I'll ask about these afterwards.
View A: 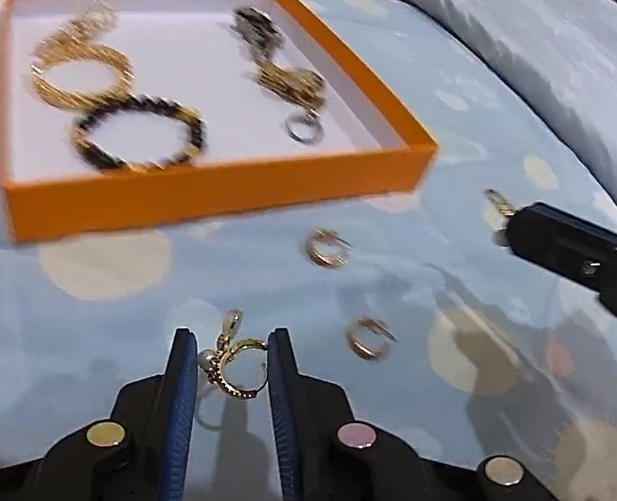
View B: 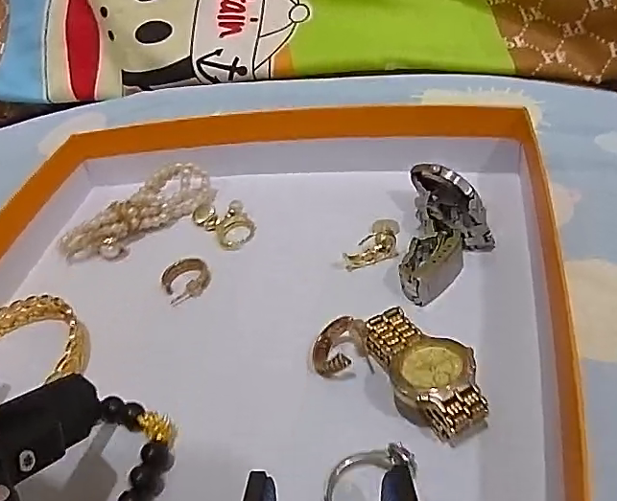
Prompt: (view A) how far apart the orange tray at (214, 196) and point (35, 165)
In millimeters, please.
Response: 84

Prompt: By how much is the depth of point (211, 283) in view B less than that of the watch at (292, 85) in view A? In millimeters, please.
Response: 66

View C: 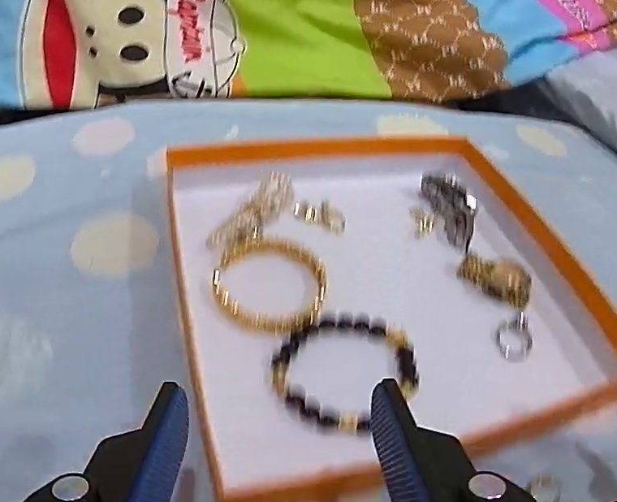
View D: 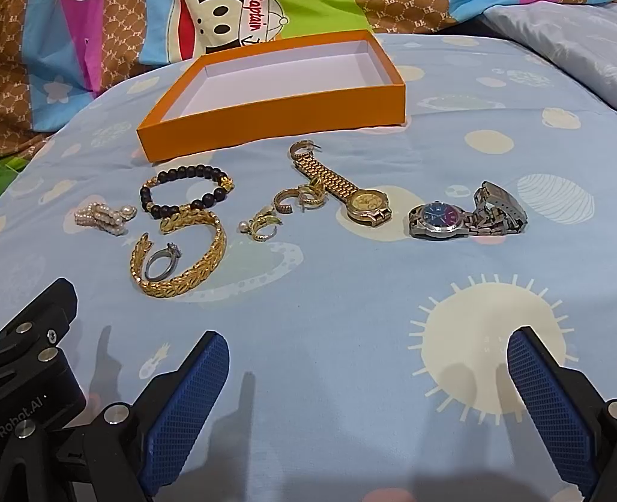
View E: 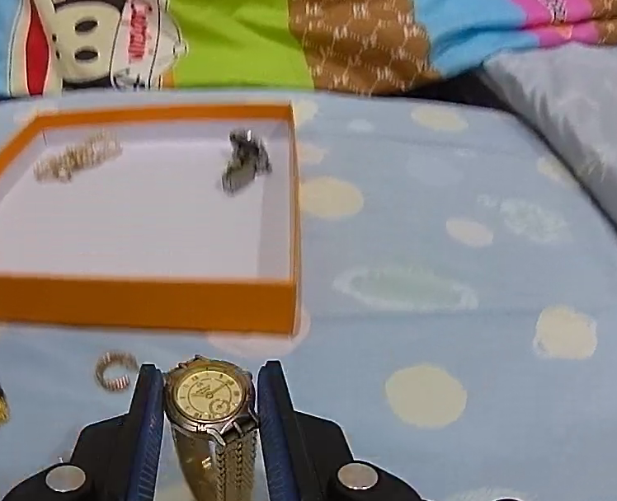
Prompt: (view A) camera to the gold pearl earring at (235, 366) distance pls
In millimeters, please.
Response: 165

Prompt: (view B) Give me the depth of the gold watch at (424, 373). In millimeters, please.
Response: 150

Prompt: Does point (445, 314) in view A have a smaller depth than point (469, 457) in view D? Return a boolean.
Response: False

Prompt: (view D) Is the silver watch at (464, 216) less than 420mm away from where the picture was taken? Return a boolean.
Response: True

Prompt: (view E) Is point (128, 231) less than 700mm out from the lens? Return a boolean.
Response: True

